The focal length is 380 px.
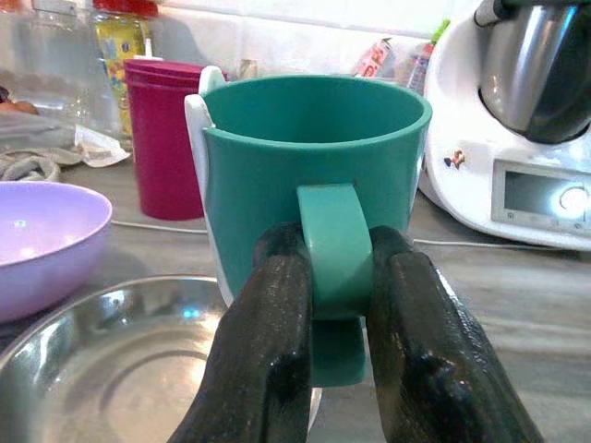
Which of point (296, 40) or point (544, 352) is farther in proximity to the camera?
point (296, 40)

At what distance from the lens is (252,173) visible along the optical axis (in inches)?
3.93

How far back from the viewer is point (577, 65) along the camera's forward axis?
1.360 feet

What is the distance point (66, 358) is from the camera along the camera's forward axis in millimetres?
204

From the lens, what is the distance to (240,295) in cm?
6.8

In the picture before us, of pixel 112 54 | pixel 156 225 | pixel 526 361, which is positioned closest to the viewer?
pixel 526 361

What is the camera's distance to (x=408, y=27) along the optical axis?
663 mm

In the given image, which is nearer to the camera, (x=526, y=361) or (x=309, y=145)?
(x=309, y=145)

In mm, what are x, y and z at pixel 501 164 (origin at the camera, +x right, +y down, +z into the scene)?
(257, -67, 461)

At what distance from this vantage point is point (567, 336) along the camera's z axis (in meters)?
0.294

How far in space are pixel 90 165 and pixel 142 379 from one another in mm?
430

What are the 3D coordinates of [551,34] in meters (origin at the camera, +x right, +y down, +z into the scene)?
(0.300, -0.215, 0.433)

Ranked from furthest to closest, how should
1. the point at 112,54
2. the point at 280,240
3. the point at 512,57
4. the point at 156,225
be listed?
the point at 112,54 → the point at 512,57 → the point at 156,225 → the point at 280,240

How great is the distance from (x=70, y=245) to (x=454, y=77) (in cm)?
50.9

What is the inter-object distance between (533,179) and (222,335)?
1.631 ft

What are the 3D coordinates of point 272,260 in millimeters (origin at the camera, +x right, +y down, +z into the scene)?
(-4, 8, 75)

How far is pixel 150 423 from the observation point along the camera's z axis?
189 mm

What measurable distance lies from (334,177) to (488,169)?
0.433m

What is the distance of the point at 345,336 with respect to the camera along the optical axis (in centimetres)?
8.7

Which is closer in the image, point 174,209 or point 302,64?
point 174,209

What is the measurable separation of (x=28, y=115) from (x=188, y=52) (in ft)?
0.975

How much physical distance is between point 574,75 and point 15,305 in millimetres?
559

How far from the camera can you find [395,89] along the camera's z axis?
14.2 centimetres
